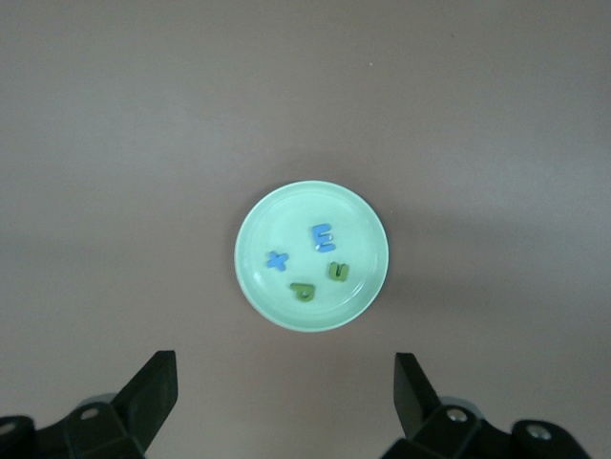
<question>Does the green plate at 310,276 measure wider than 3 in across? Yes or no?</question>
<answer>yes</answer>
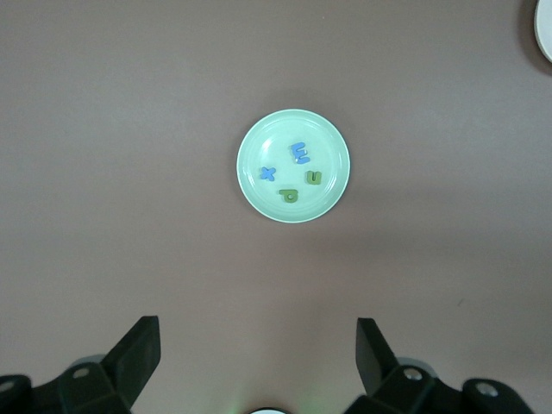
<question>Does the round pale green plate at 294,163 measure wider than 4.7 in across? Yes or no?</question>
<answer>yes</answer>
